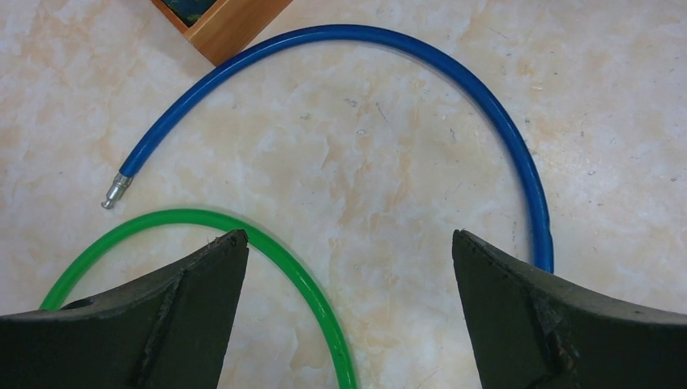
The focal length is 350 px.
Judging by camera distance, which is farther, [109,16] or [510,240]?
[109,16]

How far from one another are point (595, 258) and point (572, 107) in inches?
4.24

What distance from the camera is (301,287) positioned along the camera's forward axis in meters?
0.256

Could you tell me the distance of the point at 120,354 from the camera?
0.224ft

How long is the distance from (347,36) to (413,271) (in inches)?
7.41

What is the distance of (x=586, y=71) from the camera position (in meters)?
0.251

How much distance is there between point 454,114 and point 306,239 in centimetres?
14.6

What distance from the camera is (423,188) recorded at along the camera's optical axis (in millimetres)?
259

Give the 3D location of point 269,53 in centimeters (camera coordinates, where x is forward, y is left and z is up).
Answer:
(28.7, 6.6, 11.6)

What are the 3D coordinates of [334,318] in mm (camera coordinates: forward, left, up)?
(252, 10, -90)

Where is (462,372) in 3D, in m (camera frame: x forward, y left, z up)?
(0.240, -0.078, -0.123)

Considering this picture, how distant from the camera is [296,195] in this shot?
27.3 cm

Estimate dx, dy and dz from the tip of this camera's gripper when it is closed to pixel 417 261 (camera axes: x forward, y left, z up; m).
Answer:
(0.104, -0.050, -0.029)

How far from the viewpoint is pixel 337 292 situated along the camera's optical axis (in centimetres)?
26.0

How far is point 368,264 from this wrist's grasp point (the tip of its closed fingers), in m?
0.115

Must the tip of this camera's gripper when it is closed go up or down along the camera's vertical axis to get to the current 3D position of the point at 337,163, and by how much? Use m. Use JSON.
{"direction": "up", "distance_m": 0.043}

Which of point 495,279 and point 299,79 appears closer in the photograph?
point 495,279

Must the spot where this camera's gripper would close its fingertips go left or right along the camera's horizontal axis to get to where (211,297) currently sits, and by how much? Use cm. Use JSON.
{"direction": "left", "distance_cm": 4.4}

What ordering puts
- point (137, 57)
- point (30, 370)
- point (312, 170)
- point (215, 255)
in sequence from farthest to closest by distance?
point (137, 57) → point (312, 170) → point (215, 255) → point (30, 370)

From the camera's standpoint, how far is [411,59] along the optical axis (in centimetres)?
27.2

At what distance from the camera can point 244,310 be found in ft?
0.882

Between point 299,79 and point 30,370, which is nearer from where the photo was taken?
point 30,370

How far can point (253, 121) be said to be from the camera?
0.939 feet

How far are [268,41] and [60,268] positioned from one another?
0.263 m

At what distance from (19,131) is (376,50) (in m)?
0.336

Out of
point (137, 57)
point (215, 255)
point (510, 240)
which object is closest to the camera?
point (215, 255)

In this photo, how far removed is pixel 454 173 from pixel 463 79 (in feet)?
0.228
